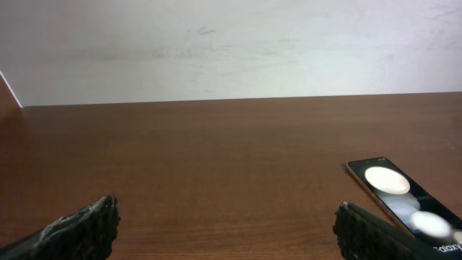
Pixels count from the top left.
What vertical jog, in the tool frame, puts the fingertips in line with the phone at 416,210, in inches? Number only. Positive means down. 5.7
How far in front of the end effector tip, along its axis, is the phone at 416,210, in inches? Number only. 5.7
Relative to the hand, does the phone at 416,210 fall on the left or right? right
